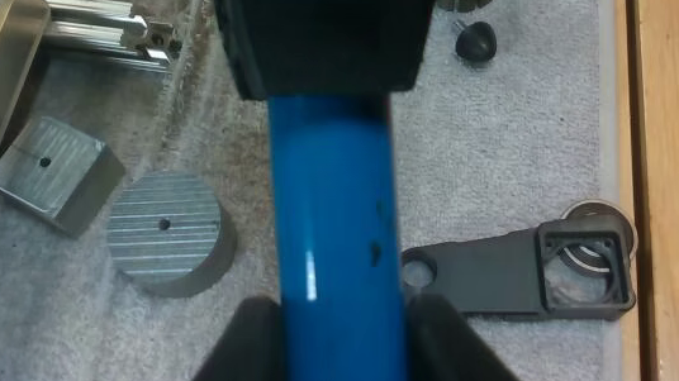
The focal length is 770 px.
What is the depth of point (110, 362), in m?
0.33
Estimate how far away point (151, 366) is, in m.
0.32
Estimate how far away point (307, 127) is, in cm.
10.7
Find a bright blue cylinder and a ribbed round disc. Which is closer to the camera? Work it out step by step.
Bright blue cylinder: at (329, 142), depth ≈ 10.7 cm
Ribbed round disc: at (170, 231), depth ≈ 32.0 cm
Comparison: 10.7 < 32.0
Closer to the camera: bright blue cylinder
